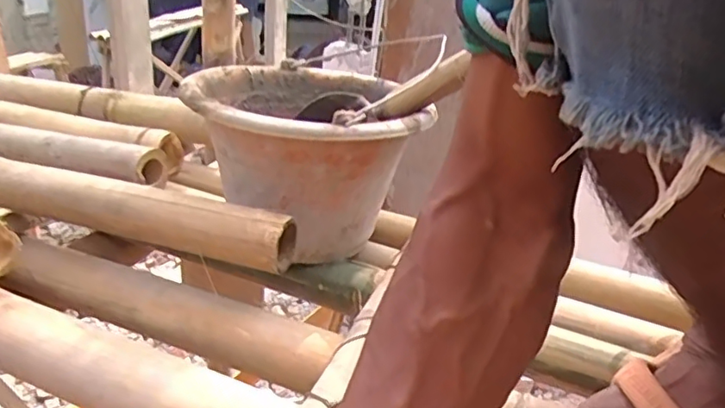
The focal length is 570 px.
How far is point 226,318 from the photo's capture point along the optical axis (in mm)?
476

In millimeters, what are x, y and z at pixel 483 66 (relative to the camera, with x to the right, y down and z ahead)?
(58, -65, 274)

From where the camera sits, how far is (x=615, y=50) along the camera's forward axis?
0.155 meters

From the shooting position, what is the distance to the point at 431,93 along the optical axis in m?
0.534

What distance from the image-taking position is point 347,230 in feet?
1.855

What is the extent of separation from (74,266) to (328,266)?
23.5 cm

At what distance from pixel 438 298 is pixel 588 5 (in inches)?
6.77

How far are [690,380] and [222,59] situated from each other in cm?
77.3

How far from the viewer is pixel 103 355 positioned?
420 mm

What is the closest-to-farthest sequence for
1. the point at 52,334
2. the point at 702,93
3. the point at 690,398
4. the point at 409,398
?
1. the point at 702,93
2. the point at 409,398
3. the point at 690,398
4. the point at 52,334

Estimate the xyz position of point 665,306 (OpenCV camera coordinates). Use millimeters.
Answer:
(321, 109, 611)

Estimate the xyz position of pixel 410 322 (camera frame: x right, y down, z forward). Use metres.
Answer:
(0.025, 0.061, 0.294)

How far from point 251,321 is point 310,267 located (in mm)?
112

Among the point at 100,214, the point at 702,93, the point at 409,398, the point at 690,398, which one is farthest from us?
the point at 100,214

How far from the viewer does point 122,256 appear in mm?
696

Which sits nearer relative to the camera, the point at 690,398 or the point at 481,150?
the point at 481,150

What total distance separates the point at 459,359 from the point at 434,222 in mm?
73

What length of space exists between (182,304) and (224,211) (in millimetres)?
91

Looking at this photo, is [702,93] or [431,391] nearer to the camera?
[702,93]

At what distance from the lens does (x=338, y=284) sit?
1.828 ft

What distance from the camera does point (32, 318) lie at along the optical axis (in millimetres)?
455

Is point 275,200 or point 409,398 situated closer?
point 409,398

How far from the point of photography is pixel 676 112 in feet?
0.481
